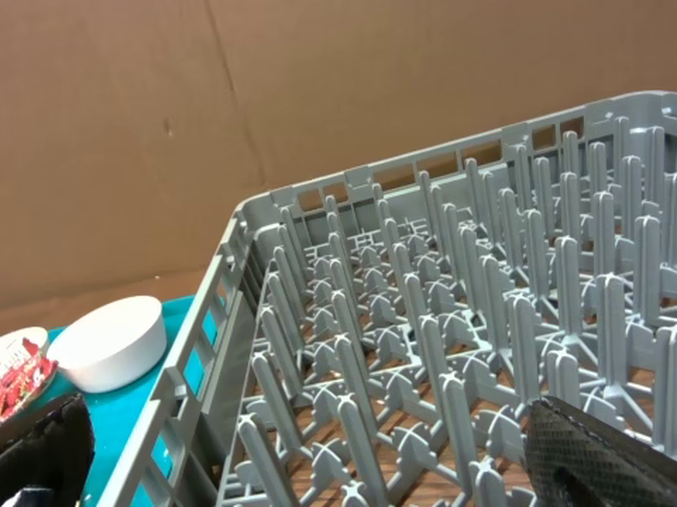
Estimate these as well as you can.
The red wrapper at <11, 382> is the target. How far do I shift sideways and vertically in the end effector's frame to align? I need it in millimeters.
Move the gripper 279 mm left and 217 mm down.

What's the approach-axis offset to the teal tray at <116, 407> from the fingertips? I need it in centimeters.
Around 25.9 cm forward.

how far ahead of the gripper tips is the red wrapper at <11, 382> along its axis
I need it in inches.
10.3 in more.

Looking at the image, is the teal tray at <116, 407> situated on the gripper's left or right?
Going by the photo, left.

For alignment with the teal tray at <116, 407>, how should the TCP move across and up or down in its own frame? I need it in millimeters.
The alignment correction needed for the teal tray at <116, 407> in gripper coordinates is 184 mm left and 244 mm down.

